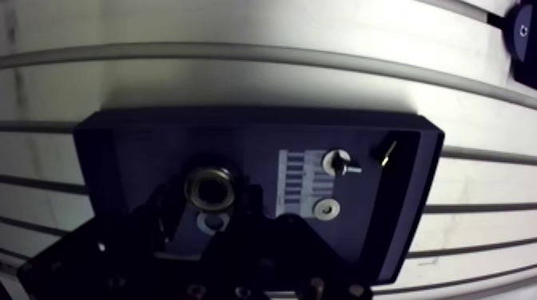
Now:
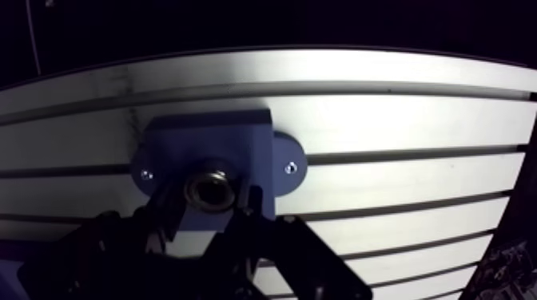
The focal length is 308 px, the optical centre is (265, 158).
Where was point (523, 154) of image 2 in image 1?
out of view
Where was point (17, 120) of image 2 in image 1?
out of view
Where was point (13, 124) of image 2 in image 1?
out of view
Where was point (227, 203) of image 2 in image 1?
moved
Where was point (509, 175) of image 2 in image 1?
out of view
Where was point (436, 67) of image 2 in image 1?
out of view
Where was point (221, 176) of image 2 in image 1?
moved
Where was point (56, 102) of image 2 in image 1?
out of view
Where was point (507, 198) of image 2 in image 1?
out of view
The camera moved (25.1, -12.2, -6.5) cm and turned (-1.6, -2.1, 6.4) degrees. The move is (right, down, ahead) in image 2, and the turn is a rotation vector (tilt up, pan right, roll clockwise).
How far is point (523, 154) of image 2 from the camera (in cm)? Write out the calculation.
Match in image 1: out of view, so can't triangulate
Depth by eye ≈ 21.1 cm
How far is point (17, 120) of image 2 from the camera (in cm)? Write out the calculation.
Match in image 1: out of view, so can't triangulate
Depth by eye ≈ 18.5 cm
